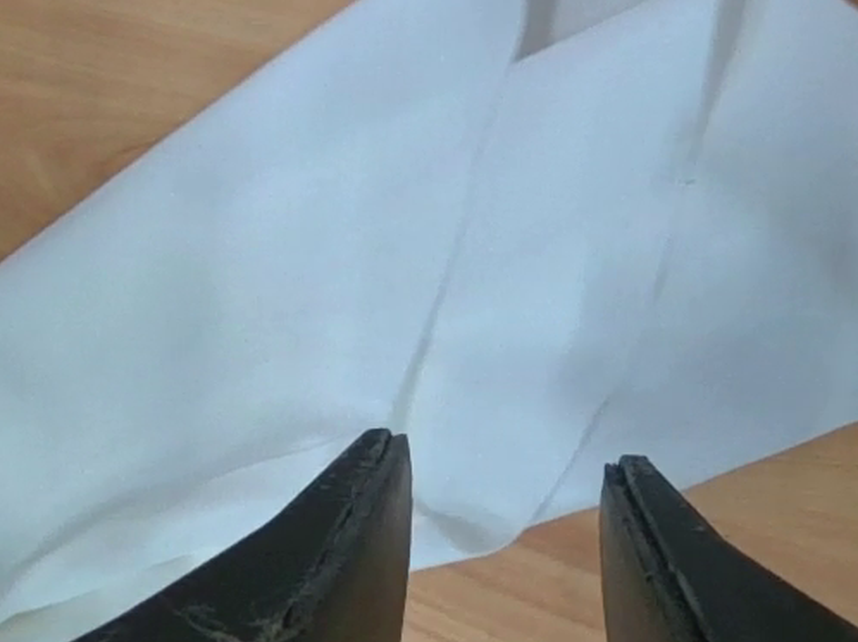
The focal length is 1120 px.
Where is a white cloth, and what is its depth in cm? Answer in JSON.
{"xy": [524, 236], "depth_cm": 19.0}
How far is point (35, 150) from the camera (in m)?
0.217
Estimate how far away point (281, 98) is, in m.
0.194
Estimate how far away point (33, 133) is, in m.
0.216
